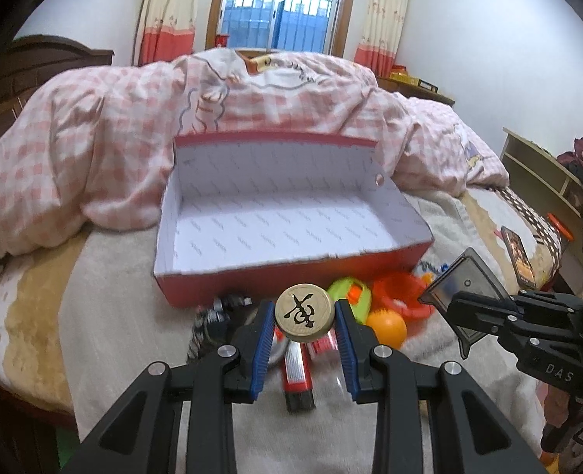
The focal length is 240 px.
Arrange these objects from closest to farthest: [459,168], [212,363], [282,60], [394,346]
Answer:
[212,363] → [394,346] → [282,60] → [459,168]

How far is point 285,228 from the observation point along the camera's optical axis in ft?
0.927

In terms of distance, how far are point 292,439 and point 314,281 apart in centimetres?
13.6

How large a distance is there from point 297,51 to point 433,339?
3.230 m

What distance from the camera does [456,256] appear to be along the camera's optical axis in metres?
0.275

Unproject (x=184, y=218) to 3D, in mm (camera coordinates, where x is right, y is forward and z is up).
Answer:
(-132, 273, 23)

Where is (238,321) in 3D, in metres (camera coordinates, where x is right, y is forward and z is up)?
(-0.040, 0.165, -0.062)

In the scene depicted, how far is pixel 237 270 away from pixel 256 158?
6.71 inches

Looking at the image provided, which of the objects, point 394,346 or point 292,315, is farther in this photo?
point 394,346

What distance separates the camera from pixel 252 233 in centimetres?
26.9

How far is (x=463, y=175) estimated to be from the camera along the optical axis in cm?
42.8

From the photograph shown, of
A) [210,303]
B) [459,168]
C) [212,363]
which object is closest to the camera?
[212,363]

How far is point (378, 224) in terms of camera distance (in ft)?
1.037

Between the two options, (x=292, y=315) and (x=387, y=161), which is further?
(x=387, y=161)

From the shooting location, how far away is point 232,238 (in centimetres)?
26.0

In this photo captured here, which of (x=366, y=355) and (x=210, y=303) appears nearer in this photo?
(x=366, y=355)

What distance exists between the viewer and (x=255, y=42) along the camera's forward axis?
6.904ft

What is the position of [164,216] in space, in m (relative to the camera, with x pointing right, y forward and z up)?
(-0.125, 0.210, 0.021)

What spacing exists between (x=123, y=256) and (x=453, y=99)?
2.675 m

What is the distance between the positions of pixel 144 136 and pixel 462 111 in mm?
2506

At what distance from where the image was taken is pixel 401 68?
214.4 cm

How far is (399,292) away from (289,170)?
210 mm

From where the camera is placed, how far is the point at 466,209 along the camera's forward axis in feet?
1.438
